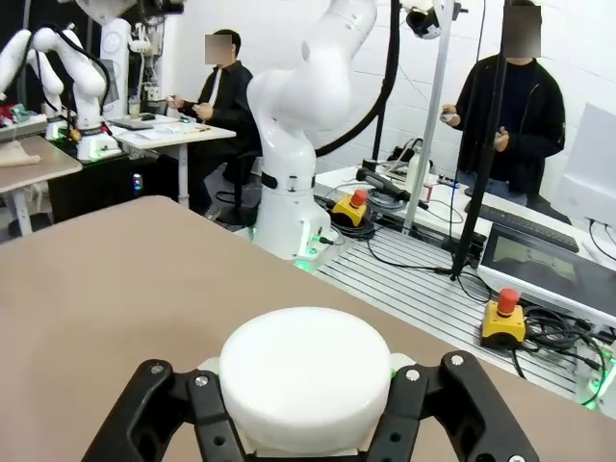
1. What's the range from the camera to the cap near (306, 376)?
The depth is 102mm.
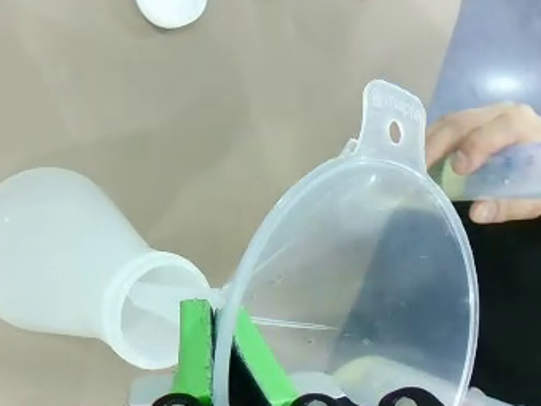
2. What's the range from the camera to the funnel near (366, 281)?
The depth is 205mm.
